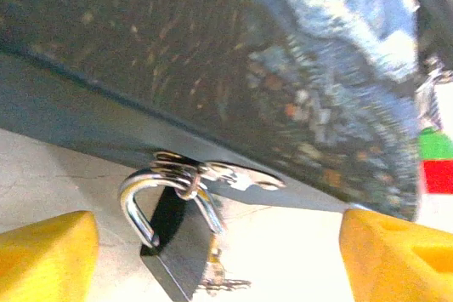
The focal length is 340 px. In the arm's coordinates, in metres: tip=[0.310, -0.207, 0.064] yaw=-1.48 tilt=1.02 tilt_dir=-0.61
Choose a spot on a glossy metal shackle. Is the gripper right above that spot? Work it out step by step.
Glossy metal shackle: pixel (129, 202)
Spot straight below the gripper: (165, 224)
Error right in the picture ≈ -0.017 m
Error up in the picture ≈ 0.008 m
Picture right, in the arm's axes = (cos(yaw), sin(yaw)) = (cos(-1.48), sin(-1.48)) = (0.091, -0.996)
Picture up, in the arm's axes = (-sin(yaw), cos(yaw)) = (0.996, 0.091)
Move = error right × picture right + error up × picture up = -0.017 × (0.091, -0.996) + 0.008 × (0.996, 0.091) = (0.006, 0.018) m
Target = tip + move = (0.310, -0.207) + (0.006, 0.018) = (0.316, -0.189) m
Distance to move = √(0.006² + 0.018²) = 0.019 m
Lined up (within 0.02 m)? 0.019 < 0.02, so yes
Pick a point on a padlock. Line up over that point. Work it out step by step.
Padlock: pixel (173, 255)
Spot straight below the gripper: (165, 224)
Error right in the picture ≈ 0.002 m
Error up in the picture ≈ -0.009 m
Picture right, in the arm's axes = (cos(yaw), sin(yaw)) = (cos(-1.48), sin(-1.48)) = (0.091, -0.996)
Picture up, in the arm's axes = (-sin(yaw), cos(yaw)) = (0.996, 0.091)
Move = error right × picture right + error up × picture up = 0.002 × (0.091, -0.996) + (-0.009) × (0.996, 0.091) = (-0.009, -0.003) m
Target = tip + move = (0.310, -0.207) + (-0.009, -0.003) = (0.301, -0.210) m
Distance to move = √((-0.009)² + (-0.003)²) = 0.009 m
Lined up before the move (within 0.02 m)? 0.009 < 0.02, so yes
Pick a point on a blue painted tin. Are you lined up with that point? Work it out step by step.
Blue painted tin: pixel (161, 0)
Spot straight below the gripper: (165, 224)
Error right in the picture ≈ -0.044 m
Error up in the picture ≈ 0.039 m
Picture right, in the arm's axes = (cos(yaw), sin(yaw)) = (cos(-1.48), sin(-1.48)) = (0.091, -0.996)
Picture up, in the arm's axes = (-sin(yaw), cos(yaw)) = (0.996, 0.091)
Move = error right × picture right + error up × picture up = -0.044 × (0.091, -0.996) + 0.039 × (0.996, 0.091) = (0.035, 0.047) m
Target = tip + move = (0.310, -0.207) + (0.035, 0.047) = (0.345, -0.160) m
Distance to move = √(0.035² + 0.047²) = 0.059 m
Lined up (within 0.02 m)? 0.059 ≥ 0.02, so no
